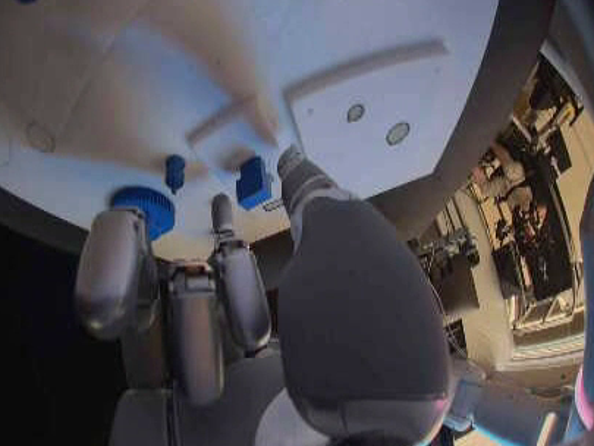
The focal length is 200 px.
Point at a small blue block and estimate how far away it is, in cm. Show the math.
Pixel: (254, 182)
Opposite edges: (236, 182), (270, 182)
Span in the image = 270 − 236 = 34 px
Actual span ≈ 2.4 cm
Distance = focal length × actual span ÷ span in the image = 200 × 2.4 ÷ 34 = 14.1 cm
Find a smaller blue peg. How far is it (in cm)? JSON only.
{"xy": [173, 172], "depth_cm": 12.4}
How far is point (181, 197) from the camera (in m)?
0.17
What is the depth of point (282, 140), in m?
0.14
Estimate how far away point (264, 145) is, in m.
0.13
